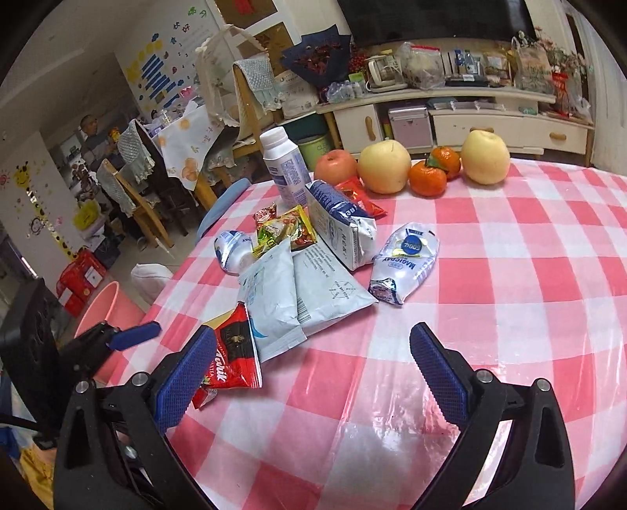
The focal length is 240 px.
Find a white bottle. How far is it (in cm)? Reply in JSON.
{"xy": [284, 165], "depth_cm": 33.6}
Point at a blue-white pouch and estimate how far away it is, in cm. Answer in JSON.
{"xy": [408, 267], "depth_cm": 20.6}
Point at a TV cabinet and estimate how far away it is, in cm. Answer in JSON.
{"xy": [470, 122], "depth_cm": 92.3}
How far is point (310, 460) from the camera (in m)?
0.13
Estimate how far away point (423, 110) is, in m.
0.99
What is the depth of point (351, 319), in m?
0.22
